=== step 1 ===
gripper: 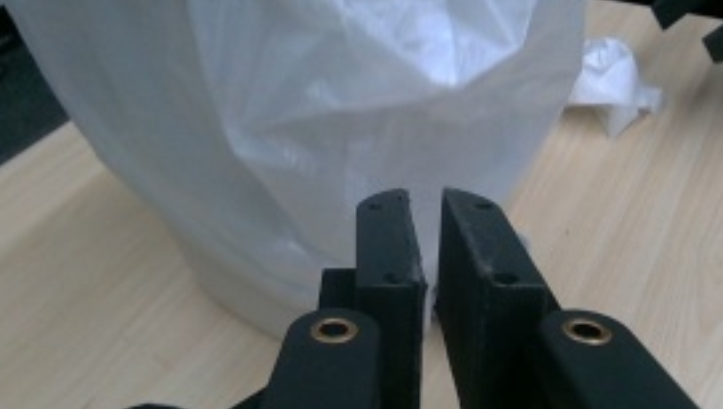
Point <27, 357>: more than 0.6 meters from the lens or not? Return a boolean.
False
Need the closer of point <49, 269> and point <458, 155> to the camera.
Point <458, 155>.
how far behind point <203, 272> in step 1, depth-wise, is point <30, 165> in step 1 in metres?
0.154 meters.
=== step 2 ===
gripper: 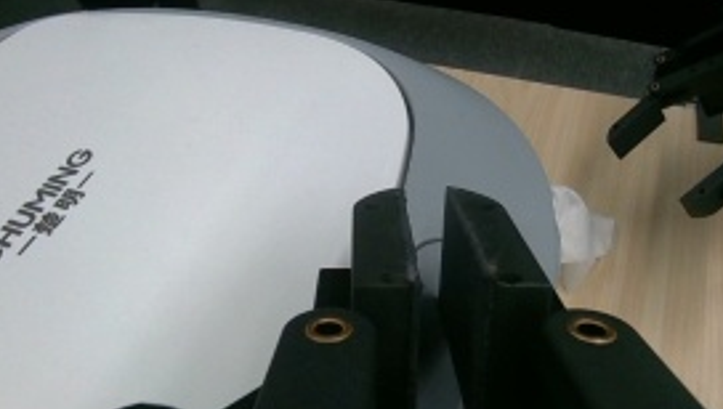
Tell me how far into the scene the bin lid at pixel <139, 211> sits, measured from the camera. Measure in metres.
0.132 meters.
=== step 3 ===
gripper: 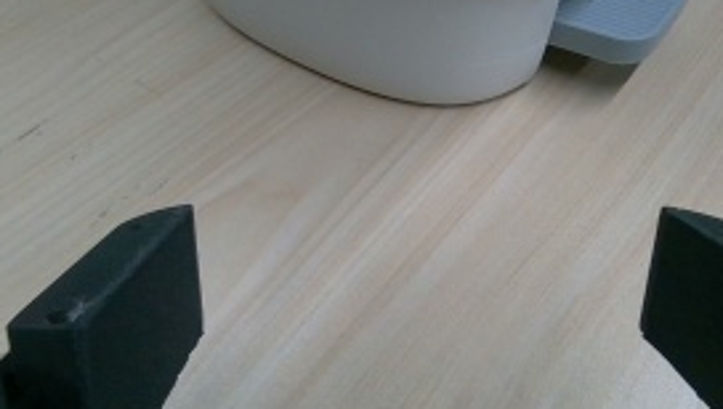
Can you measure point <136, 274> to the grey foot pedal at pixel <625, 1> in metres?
0.203 meters.
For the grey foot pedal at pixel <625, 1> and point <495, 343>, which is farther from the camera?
The grey foot pedal at pixel <625, 1>.
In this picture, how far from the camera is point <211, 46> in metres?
0.252 meters.
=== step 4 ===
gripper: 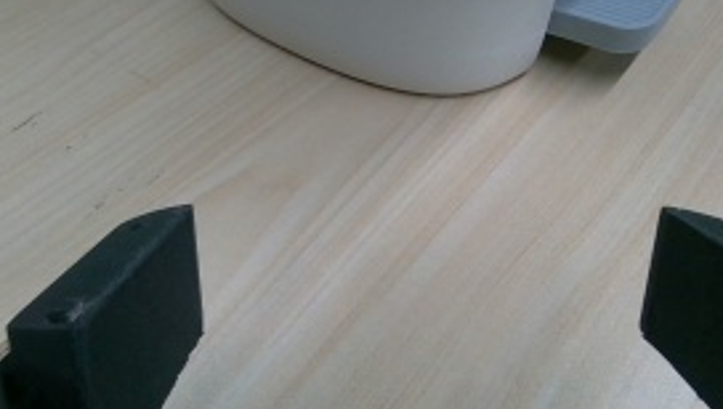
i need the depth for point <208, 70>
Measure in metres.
0.237 meters.
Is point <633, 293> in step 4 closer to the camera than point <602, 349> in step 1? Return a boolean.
False
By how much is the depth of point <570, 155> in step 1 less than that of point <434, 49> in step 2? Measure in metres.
1.036 meters.
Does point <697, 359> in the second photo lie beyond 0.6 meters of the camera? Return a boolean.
False
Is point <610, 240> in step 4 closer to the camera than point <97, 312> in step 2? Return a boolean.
False
